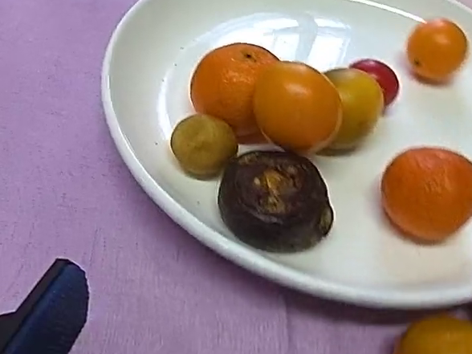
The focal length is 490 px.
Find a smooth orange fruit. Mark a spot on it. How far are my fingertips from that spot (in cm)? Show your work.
Where the fingertips would meet: at (284, 257), depth ≈ 13.1 cm
Smooth orange fruit: at (433, 189), depth ≈ 19.5 cm
Forward = object depth − fingertip depth = 19.5 − 13.1 = 6.4 cm
Right of the fingertips ≈ 6.1 cm
Down from the fingertips ≈ -1.0 cm
Distance = √(forward² + right² + down²) = √(6.4² + 6.1² + (-1.0)²) = 8.9 cm
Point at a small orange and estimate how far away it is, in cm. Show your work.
Pixel: (437, 43)
Edges: (415, 28), (456, 70)
Size in the image = √((456 − 415)² + (70 − 28)²) = 59 px
Physical size ≈ 3.6 cm
Depth = focal length × physical size / size in the image = 490 × 3.6 / 59 = 29.9 cm
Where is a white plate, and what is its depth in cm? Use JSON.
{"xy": [325, 14], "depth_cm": 32.6}
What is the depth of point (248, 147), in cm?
23.6
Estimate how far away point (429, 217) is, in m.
0.20
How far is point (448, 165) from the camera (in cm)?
20.0
